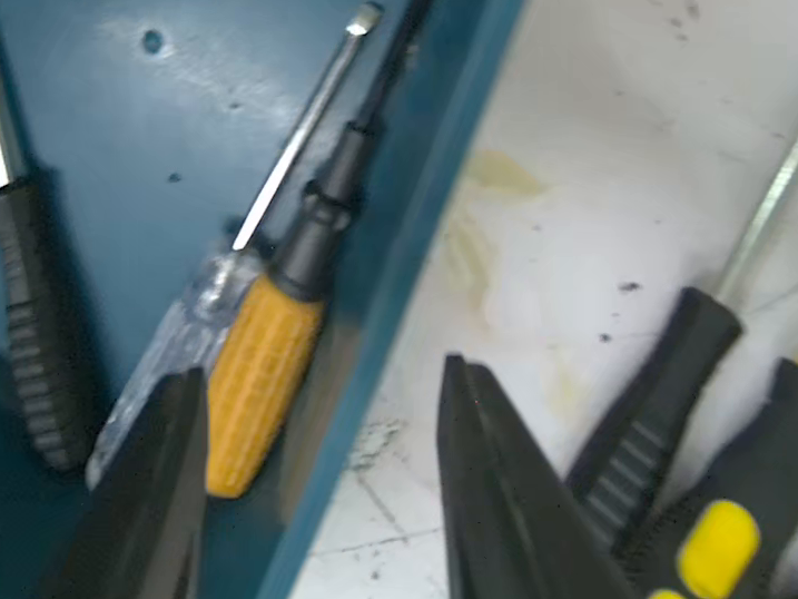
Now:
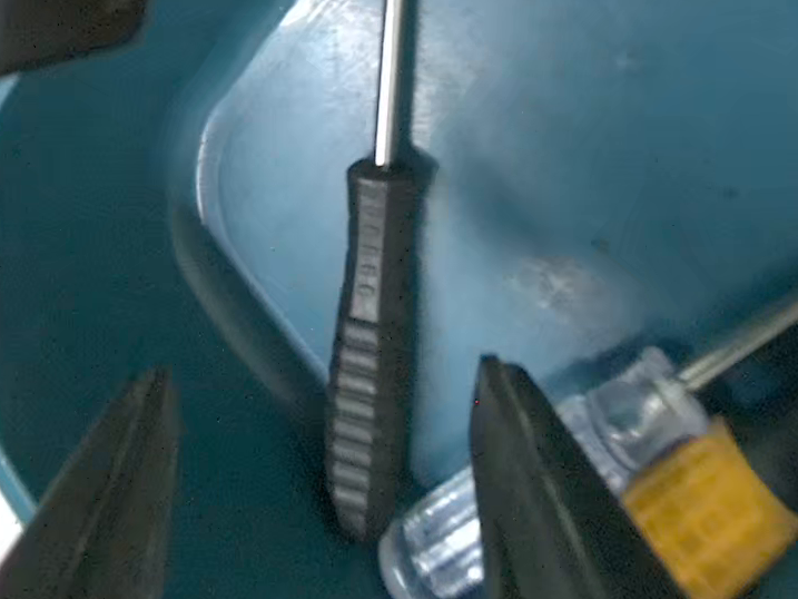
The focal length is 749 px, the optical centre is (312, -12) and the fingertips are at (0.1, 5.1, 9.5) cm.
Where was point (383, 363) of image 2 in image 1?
[40, 328]
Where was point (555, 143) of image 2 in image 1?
[125, 121]
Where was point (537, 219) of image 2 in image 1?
[130, 180]
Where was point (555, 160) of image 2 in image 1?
[129, 133]
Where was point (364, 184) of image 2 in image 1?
out of view
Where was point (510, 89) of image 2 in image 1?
[86, 96]
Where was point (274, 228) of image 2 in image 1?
out of view
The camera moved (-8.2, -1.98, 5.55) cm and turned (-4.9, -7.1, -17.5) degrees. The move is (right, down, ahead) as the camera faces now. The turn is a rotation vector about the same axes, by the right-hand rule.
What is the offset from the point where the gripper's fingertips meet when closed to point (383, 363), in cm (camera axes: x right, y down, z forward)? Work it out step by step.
Match in image 1: (40, 328)
Lens distortion: small
Corrected for the turn = (40, 328) rotated by (4.9, 7.1, 17.5) degrees = (73, 166)
Disparity in x = 73 - 383 = -310 px
Pixels from centre = 73 - 312 = -239 px
Depth = (focal length * move right - pixels from centre * move ahead) / disparity = (749 * (-8.2) - (-239) * 5.55) / (-310) = (-6141.8 - (-1326.45)) / (-310) = -4815.35 / (-310) = 15.5 cm
Right of the camera ~ 1.5 cm
Down from the camera ~ 7.3 cm
Offset = (right, down, depth) - fingertips = (1.5, 7.3, 15.5) - (0.1, 5.1, 9.5) = (1.4, 2.2, 6.0) cm
Between the fingers? no
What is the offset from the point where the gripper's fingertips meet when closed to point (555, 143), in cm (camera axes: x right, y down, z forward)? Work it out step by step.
Match in image 1: (125, 121)
Lens distortion: small
Corrected for the turn = (125, 121) rotated by (4.9, 7.1, 17.5) degrees = (200, 8)
Disparity in x = 200 - 555 = -355 px
Pixels from centre = 200 - 312 = -112 px
Depth = (focal length * move right - pixels from centre * move ahead) / disparity = (749 * (-8.2) - (-112) * 5.55) / (-355) = (-6141.8 - (-621.6)) / (-355) = -5520.2 / (-355) = 15.5 cm
Right of the camera ~ 5.0 cm
Down from the camera ~ 3.0 cm
Offset = (right, down, depth) - fingertips = (5.0, 3.0, 15.5) - (0.1, 5.1, 9.5) = (4.9, -2.1, 6.0) cm
Between the fingers? no
